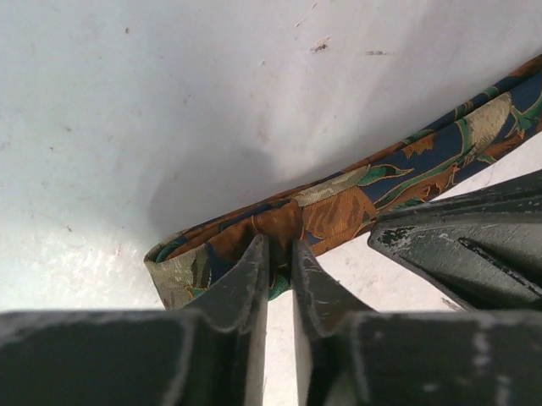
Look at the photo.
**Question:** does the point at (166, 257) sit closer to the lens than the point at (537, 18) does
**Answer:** Yes

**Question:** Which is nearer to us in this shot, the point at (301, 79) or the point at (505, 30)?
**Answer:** The point at (301, 79)

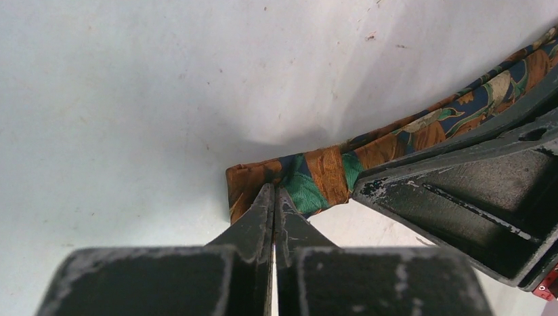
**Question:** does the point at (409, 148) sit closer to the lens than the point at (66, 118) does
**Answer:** No

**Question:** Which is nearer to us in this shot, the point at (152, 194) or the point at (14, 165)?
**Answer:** The point at (14, 165)

